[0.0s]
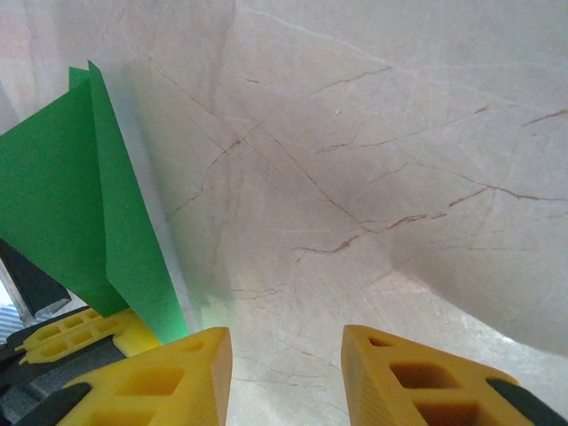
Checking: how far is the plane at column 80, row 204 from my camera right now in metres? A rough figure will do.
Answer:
Approximately 0.17 meters.
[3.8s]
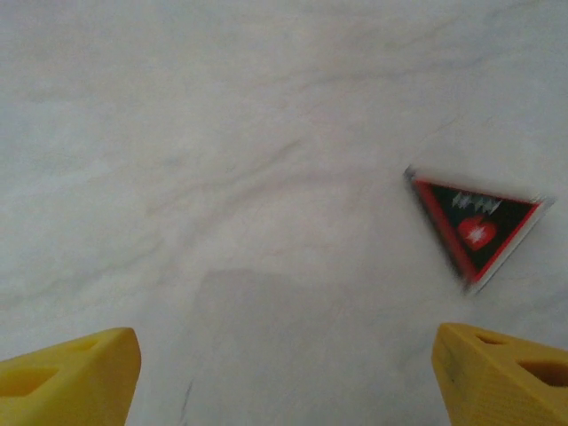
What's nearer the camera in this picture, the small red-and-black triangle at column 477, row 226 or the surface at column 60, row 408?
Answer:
The surface at column 60, row 408.
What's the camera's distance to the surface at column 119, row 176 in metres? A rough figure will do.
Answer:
Approximately 0.19 meters.
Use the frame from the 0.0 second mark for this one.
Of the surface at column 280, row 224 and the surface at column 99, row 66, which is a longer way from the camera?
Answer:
The surface at column 99, row 66.
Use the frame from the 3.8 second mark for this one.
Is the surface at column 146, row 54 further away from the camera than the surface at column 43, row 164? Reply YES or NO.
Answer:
YES.
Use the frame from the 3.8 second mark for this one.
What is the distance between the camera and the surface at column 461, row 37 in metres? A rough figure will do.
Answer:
Approximately 0.26 meters.
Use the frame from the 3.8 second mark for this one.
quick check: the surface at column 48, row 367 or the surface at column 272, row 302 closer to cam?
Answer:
The surface at column 48, row 367.
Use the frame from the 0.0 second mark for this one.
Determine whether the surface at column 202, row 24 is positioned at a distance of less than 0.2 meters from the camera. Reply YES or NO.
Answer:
YES.
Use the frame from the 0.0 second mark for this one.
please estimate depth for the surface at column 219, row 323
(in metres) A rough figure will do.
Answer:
Approximately 0.19 meters.
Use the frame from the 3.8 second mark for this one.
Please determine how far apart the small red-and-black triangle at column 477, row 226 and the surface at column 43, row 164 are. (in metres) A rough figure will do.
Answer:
Approximately 0.23 meters.
